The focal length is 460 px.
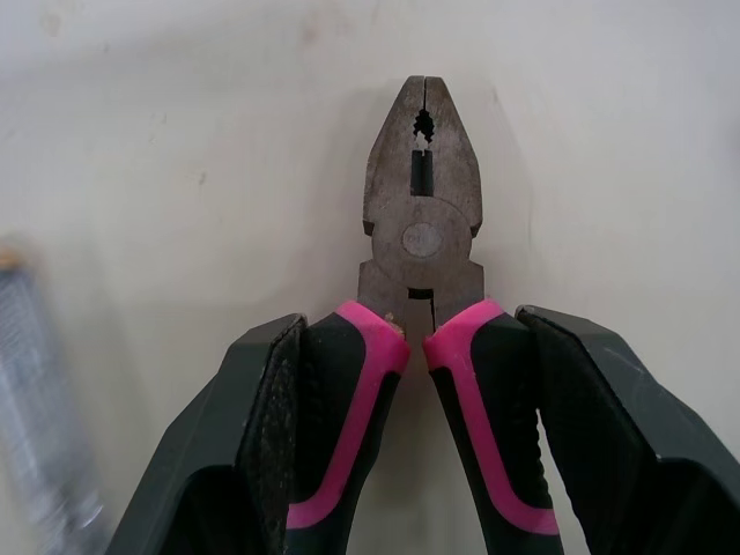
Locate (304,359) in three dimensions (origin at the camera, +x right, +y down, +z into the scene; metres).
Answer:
(-0.014, 0.016, 0.091)

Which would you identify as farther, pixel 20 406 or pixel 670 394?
pixel 20 406

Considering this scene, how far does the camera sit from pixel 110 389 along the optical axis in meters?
0.104

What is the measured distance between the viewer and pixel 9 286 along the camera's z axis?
106mm

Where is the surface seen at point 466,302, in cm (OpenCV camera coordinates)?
(1.8, 0.4, 8.9)

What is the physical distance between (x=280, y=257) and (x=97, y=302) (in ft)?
0.148

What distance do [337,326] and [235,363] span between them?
2.5cm

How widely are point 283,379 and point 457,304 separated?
1.42 inches

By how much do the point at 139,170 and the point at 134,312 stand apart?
0.038 meters

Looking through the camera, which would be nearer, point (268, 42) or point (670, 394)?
point (670, 394)

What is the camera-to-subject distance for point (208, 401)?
66 millimetres

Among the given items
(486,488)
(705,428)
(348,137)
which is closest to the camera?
(705,428)

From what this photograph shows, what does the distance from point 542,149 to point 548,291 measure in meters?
0.041

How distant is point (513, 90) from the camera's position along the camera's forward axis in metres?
0.131

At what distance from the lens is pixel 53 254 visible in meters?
0.111

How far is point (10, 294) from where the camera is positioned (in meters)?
0.105

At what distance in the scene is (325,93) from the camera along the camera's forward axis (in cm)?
12.8

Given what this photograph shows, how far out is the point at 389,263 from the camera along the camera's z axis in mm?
99

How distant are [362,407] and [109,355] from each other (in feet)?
0.215

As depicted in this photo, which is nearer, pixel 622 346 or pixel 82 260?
pixel 622 346

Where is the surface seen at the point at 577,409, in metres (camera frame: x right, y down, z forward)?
(0.033, 0.021, 0.074)

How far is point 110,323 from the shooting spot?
0.355 ft

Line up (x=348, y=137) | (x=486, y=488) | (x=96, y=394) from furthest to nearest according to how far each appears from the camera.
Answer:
(x=348, y=137) → (x=96, y=394) → (x=486, y=488)
